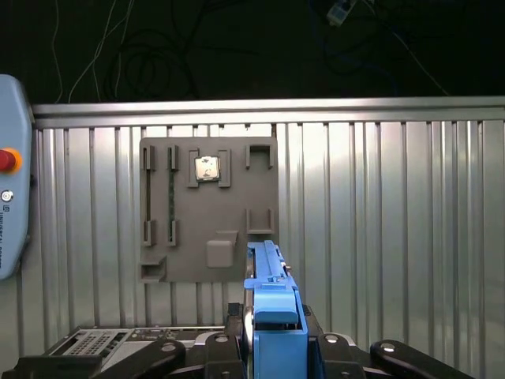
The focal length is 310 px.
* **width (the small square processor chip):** 0.03 m
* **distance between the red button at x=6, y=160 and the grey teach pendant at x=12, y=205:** 0.06 m
